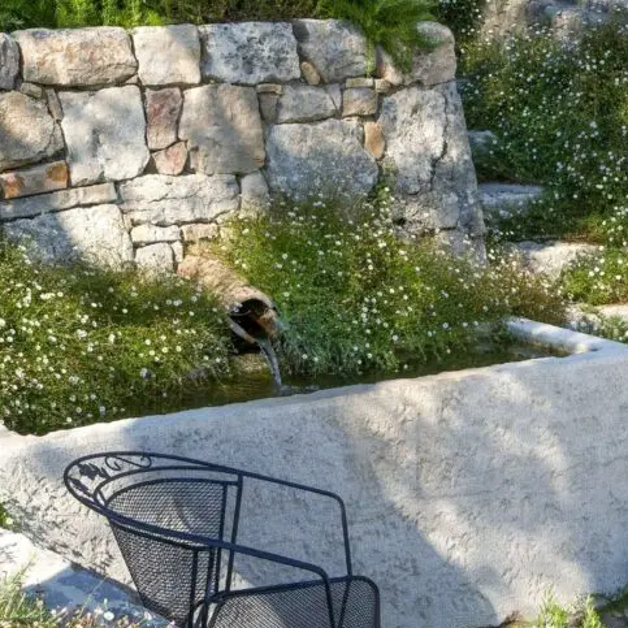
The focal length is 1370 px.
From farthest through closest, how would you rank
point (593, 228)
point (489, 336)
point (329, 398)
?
point (593, 228) > point (489, 336) > point (329, 398)

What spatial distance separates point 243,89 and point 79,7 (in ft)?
2.55

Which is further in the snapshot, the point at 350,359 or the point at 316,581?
the point at 350,359

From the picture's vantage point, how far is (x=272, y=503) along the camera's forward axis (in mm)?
4673

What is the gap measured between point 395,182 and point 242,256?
1.02m

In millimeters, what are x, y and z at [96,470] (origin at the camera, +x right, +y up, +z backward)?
(-660, -474, -4150)

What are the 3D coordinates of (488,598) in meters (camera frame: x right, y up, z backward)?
(0.65, -1.07, -5.16)

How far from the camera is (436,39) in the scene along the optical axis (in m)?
6.43

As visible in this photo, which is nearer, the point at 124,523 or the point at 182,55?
the point at 124,523

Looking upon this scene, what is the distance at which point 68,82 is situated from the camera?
18.3 ft

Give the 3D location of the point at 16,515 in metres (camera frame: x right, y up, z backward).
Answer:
(-0.93, -0.63, -4.27)

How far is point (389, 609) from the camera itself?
494cm

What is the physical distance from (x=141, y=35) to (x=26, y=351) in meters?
1.56

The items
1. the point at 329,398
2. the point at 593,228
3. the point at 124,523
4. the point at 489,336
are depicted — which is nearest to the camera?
the point at 124,523

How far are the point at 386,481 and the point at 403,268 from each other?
4.10 feet

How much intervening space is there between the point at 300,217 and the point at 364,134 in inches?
25.6

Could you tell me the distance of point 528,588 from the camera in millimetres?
5244

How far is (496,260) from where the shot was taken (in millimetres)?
6736

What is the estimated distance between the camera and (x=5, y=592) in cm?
305

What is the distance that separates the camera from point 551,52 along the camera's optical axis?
8006 millimetres

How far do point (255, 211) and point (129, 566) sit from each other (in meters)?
2.51

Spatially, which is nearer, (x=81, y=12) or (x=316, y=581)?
(x=316, y=581)

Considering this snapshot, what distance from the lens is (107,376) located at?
16.1 ft
